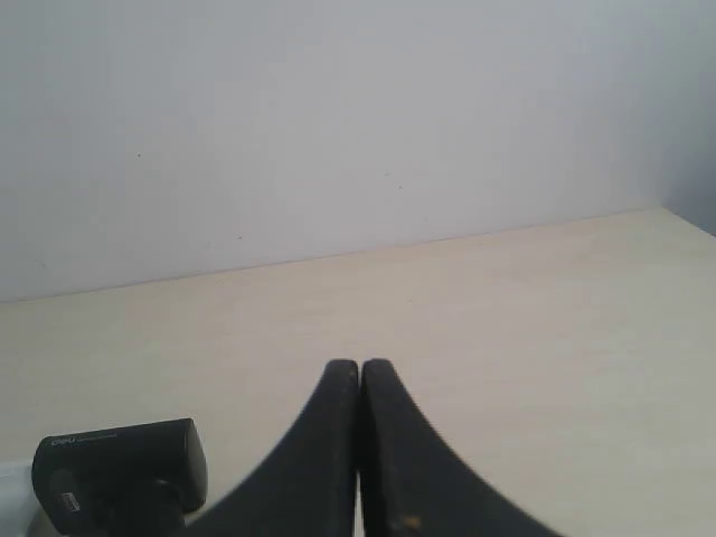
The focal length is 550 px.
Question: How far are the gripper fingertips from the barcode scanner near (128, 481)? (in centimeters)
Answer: 28.1cm.

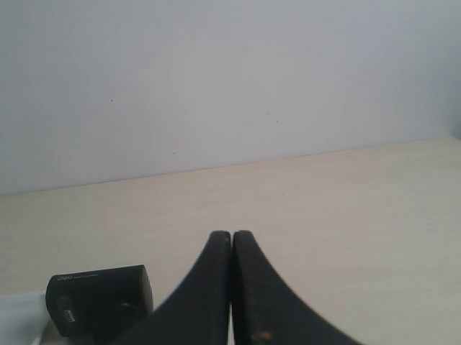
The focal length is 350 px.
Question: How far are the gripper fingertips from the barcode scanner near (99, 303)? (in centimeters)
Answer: 28.0cm.

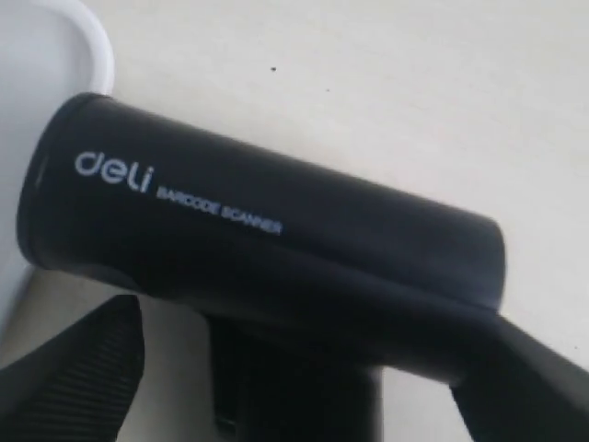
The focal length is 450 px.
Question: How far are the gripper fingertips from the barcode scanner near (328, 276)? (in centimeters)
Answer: 4.2cm.

